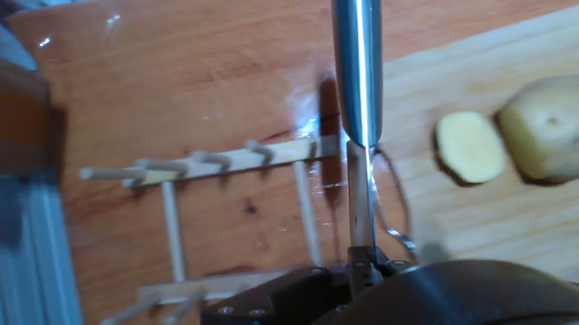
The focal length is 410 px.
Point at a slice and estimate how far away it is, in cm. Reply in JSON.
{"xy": [469, 147], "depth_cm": 35.9}
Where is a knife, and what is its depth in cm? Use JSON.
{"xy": [359, 81], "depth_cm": 18.5}
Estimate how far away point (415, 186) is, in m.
0.378
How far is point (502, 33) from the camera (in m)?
0.381
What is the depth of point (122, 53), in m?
0.426
